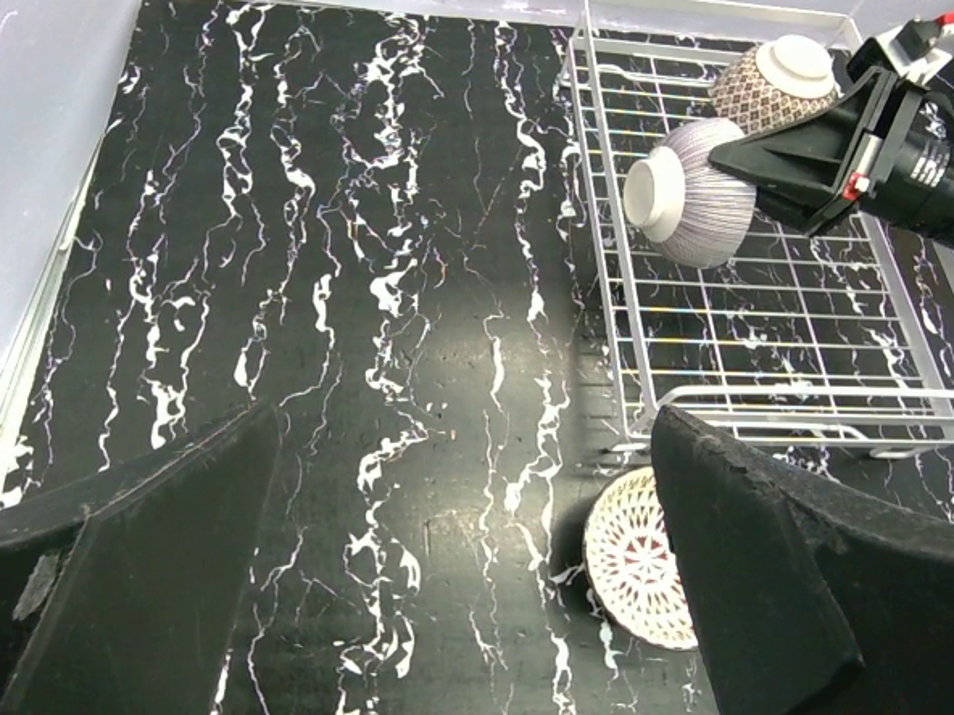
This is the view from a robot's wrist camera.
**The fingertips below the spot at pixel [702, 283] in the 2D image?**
Yes

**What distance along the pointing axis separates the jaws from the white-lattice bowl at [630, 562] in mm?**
79 mm

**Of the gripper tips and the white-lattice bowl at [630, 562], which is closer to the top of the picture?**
The gripper tips

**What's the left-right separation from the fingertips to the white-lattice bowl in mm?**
Right by 113 mm

